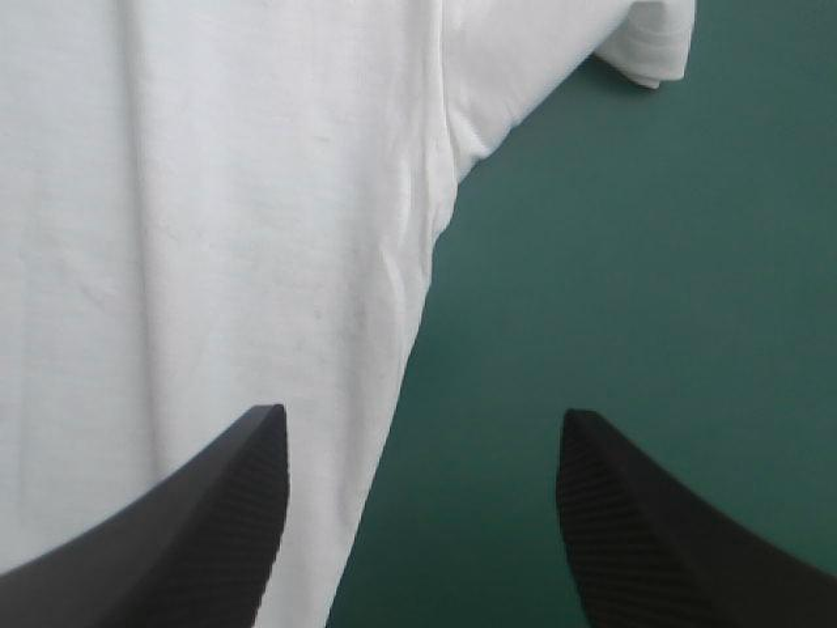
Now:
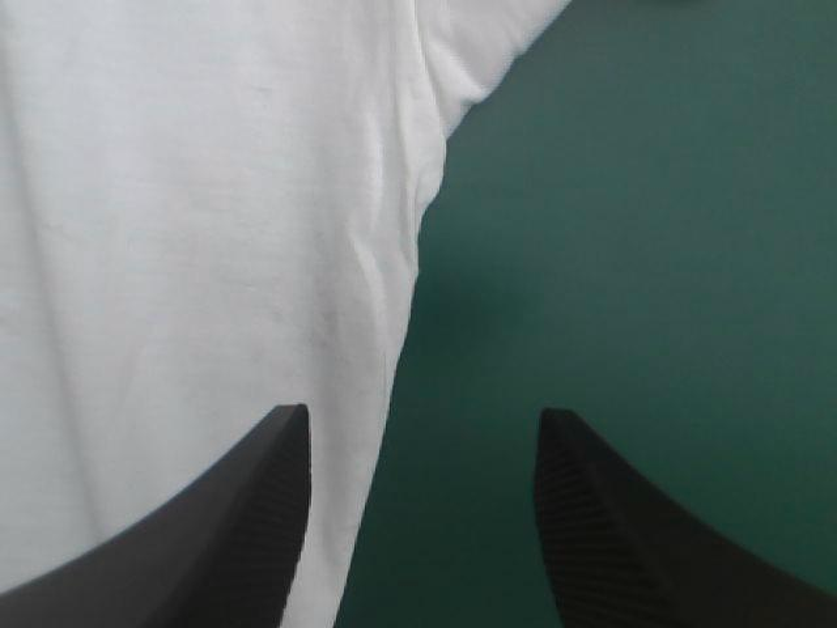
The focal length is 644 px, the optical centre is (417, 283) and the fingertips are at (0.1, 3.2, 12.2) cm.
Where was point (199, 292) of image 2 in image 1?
[259, 291]
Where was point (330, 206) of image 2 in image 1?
[367, 228]
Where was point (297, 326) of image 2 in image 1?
[333, 322]
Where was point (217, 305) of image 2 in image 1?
[272, 302]
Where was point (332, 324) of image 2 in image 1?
[361, 321]
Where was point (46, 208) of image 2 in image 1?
[158, 212]
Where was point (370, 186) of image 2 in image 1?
[399, 214]
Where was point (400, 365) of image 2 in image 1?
[410, 361]
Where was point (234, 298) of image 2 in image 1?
[286, 297]
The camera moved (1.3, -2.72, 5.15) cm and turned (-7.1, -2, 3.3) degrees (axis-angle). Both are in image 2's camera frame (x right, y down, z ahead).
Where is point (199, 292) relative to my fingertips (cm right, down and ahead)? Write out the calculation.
In image 1: (259, 291)
Lens distortion: small
Corrected for the turn = (259, 291) rotated by (7.1, 2, -3.3) degrees = (280, 220)
Shift in x = 280 - 199 = 81 px
Pixels from centre = 280 - 417 = -137 px
Depth = (focal length * move right - pixels from centre * move ahead) / shift = (644 * 1.3 - (-137) * 5.15) / 81 = (837.2 - (-705.55)) / 81 = 1542.75 / 81 = 19.0 cm
Right of the camera = (x - centre x) * depth / focal length = (199 - 417) * 19.0 / 644 = -6.4 cm
Down from the camera = (y - centre y) * depth / focal length = (292 - 283) * 19.0 / 644 = 0.3 cm
From the fingertips = (right, down, depth) - fingertips = (-6.4, 0.3, 19.0) - (0.1, 3.2, 12.2) = (-6.5, -2.9, 6.8) cm
Between the fingers? no
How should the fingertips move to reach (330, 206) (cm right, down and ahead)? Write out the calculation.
In image 1: (367, 228)
Lens distortion: small
Corrected for the turn = (367, 228) rotated by (7.1, 2, -3.3) degrees = (383, 149)
Shift in y = 149 - 206 = -57 px
Pixels from centre = 149 - 283 = -134 px
Depth = (focal length * move down - pixels from centre * move ahead) / shift = (644 * (-2.72) - (-134) * 5.15) / (-57) = (-1751.68 - (-690.1)) / (-57) = -1061.58 / (-57) = 18.6 cm
Right of the camera = (x - centre x) * depth / focal length = (330 - 417) * 18.6 / 644 = -2.5 cm
Down from the camera = (y - centre y) * depth / focal length = (206 - 283) * 18.6 / 644 = -2.2 cm
From the fingertips = (right, down, depth) - fingertips = (-2.5, -2.2, 18.6) - (0.1, 3.2, 12.2) = (-2.6, -5.4, 6.4) cm
Between the fingers? no
